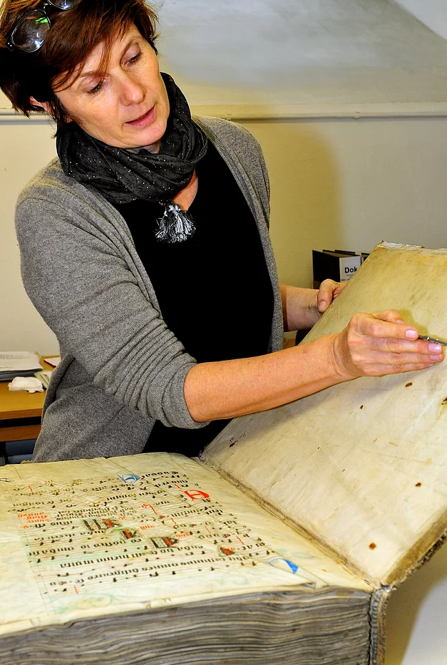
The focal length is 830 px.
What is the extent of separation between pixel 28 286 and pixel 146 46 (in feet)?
1.20

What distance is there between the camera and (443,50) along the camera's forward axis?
9.95 feet

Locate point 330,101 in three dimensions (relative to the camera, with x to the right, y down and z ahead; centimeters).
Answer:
(37, -80, 287)

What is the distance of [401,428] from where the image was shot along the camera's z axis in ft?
2.67

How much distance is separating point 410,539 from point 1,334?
2154mm

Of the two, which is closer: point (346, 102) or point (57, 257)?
point (57, 257)

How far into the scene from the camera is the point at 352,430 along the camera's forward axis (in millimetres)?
880

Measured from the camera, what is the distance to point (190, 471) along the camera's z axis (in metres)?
1.03

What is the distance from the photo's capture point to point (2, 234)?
2.61m

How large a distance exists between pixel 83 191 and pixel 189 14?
6.10ft

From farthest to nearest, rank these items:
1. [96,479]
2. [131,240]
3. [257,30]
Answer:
[257,30]
[131,240]
[96,479]

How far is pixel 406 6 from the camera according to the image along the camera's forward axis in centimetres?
301

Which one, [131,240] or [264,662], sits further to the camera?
[131,240]

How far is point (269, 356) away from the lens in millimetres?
981

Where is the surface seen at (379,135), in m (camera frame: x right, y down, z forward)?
(0.55, -0.70, 2.95)

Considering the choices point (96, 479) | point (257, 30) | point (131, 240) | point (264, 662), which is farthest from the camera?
point (257, 30)

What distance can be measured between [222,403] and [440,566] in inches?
12.4

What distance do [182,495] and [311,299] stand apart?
20.8 inches

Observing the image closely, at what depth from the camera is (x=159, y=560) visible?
0.70 m

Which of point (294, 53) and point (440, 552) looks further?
point (294, 53)

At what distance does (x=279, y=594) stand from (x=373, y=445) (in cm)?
23

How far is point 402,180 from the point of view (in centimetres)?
302

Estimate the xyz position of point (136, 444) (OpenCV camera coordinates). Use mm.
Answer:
(-125, 161, 1189)
